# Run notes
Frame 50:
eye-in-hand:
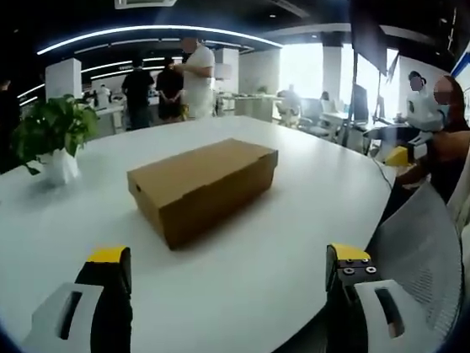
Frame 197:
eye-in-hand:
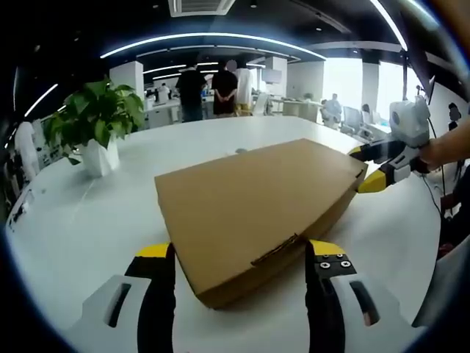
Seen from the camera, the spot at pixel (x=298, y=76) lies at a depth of 193.5 inches.
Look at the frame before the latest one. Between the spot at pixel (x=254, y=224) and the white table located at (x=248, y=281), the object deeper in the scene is the spot at pixel (x=254, y=224).
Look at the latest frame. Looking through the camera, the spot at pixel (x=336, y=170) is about 7.2 inches away.
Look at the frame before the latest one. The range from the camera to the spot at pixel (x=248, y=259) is 10.2 inches.
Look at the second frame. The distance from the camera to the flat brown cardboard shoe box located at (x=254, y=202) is 5.1 inches.
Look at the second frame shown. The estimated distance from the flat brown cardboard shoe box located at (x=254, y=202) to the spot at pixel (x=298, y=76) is 259.3 inches.
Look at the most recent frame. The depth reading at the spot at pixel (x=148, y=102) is 111.3 inches.
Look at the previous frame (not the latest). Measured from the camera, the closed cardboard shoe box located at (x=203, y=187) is 10.4 inches away.
